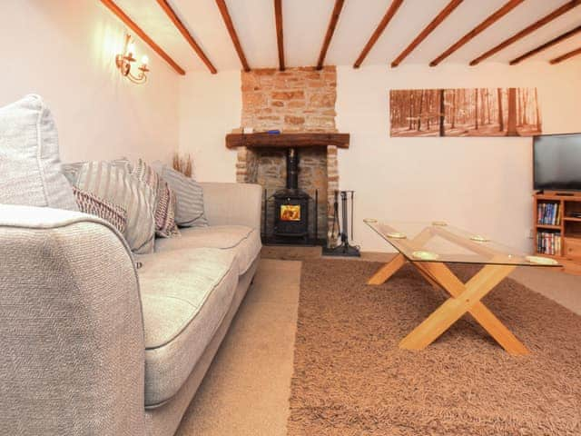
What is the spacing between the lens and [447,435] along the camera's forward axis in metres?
0.95

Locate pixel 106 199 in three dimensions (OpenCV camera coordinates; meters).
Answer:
(-0.82, -0.08, 1.36)

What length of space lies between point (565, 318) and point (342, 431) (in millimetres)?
1737

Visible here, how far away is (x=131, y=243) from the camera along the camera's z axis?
1428 mm

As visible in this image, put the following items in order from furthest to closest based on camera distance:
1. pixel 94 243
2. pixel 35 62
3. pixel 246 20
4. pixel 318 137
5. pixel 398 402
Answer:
1. pixel 318 137
2. pixel 246 20
3. pixel 35 62
4. pixel 398 402
5. pixel 94 243

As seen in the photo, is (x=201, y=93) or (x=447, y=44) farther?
(x=201, y=93)

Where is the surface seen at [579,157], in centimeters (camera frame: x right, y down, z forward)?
(298, -62, 314)

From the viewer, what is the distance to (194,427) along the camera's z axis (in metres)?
0.99

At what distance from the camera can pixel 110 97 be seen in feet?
8.58

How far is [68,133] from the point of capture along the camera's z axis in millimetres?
2191

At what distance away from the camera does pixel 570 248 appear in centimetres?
303

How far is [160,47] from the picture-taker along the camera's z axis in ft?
10.8

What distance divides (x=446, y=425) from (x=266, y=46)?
354 centimetres

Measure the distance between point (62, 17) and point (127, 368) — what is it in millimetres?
2594

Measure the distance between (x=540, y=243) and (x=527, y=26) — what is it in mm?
2162

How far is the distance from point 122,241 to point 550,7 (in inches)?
143

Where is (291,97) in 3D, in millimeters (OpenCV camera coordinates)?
(18, -1575, 3980)

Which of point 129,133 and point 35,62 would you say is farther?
point 129,133

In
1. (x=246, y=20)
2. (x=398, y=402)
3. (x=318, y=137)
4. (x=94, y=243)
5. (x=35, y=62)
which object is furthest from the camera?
(x=318, y=137)

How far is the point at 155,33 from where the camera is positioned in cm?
297

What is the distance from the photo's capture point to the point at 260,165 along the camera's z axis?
4.39 metres

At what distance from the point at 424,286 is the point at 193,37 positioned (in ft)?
10.3
